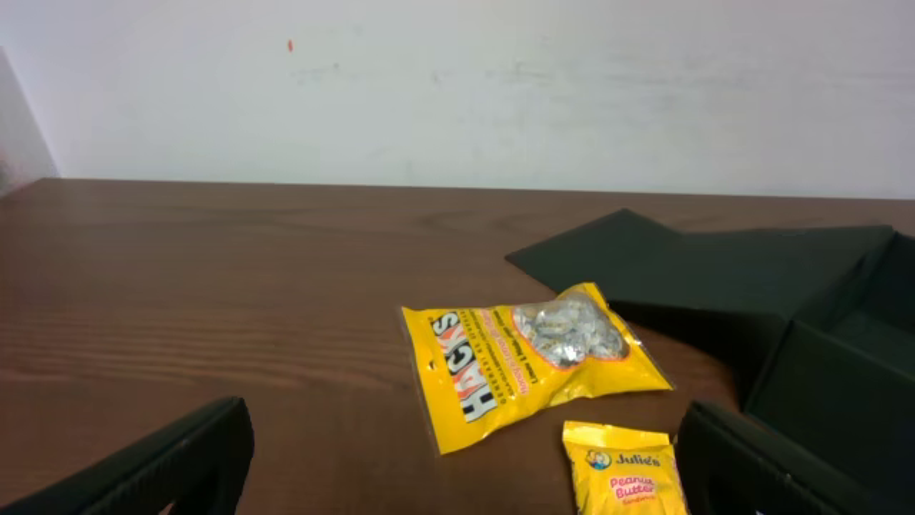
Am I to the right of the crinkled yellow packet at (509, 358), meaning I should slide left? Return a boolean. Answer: false
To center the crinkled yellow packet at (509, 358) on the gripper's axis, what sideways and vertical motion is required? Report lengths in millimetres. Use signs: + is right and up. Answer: (32, -119)
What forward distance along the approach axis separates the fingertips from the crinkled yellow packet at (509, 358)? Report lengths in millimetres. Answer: 172
